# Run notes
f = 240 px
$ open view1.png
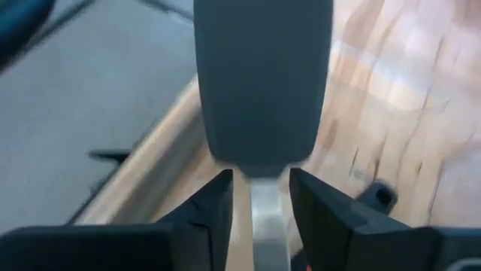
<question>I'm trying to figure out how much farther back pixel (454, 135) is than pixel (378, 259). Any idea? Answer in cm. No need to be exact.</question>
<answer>18 centimetres</answer>
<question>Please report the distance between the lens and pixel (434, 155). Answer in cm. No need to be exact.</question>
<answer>22 centimetres</answer>
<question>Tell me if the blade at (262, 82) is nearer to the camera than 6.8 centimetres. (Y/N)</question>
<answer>N</answer>
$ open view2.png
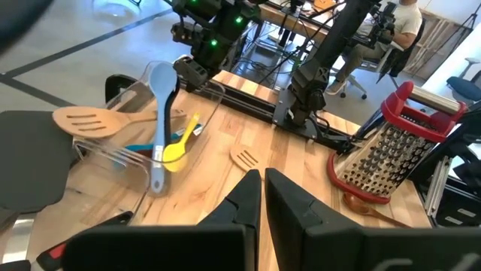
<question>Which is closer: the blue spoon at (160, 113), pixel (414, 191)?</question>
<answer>The blue spoon at (160, 113)</answer>
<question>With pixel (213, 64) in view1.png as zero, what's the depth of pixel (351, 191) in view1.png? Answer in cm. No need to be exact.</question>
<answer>8 centimetres</answer>
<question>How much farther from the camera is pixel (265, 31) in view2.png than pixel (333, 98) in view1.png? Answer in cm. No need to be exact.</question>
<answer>289 centimetres</answer>
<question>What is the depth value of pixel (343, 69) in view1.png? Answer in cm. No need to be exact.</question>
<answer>26 centimetres</answer>
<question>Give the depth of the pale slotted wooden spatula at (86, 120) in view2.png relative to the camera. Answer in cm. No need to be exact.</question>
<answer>33 centimetres</answer>
